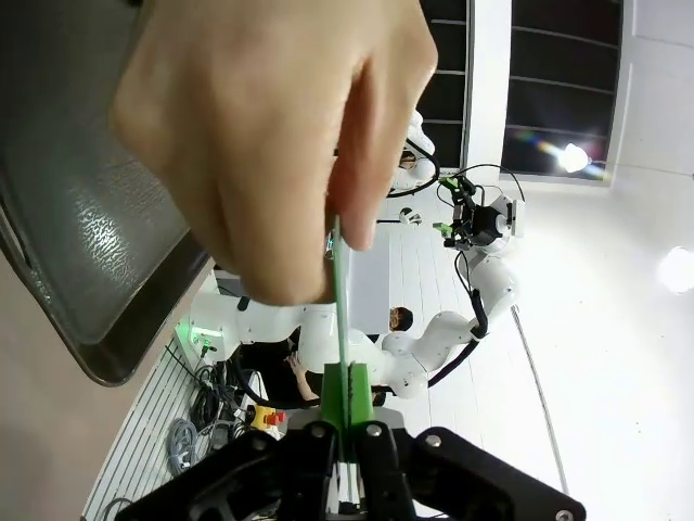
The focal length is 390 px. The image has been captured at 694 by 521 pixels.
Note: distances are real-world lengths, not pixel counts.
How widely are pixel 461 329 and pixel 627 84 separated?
530.9cm

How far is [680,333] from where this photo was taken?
2876 millimetres

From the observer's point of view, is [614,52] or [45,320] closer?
[45,320]

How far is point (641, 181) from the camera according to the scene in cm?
406.0

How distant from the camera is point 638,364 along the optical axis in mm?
2785

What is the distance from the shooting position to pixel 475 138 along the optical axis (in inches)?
196.98

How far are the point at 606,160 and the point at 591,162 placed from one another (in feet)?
0.881

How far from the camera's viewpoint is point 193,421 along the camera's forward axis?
92.6cm

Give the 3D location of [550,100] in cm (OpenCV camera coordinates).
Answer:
(276.6, -225.6, 452.4)

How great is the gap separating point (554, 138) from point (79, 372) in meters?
5.834

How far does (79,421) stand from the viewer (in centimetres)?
37.2

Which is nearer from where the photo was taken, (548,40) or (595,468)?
(595,468)

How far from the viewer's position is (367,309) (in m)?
2.266

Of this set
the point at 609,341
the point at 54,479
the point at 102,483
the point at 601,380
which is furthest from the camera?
the point at 609,341

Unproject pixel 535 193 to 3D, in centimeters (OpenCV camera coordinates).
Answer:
(259.6, -99.8, 494.4)

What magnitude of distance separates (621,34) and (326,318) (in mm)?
5811

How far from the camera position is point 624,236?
159.68 inches

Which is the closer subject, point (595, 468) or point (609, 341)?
point (595, 468)

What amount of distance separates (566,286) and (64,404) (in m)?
4.203

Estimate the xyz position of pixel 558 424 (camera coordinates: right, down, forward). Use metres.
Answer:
(1.652, 1.242, 2.580)

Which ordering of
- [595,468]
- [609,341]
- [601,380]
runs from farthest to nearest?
[609,341] > [601,380] > [595,468]

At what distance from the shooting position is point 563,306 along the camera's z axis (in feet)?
11.328

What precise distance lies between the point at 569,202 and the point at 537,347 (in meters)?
2.602
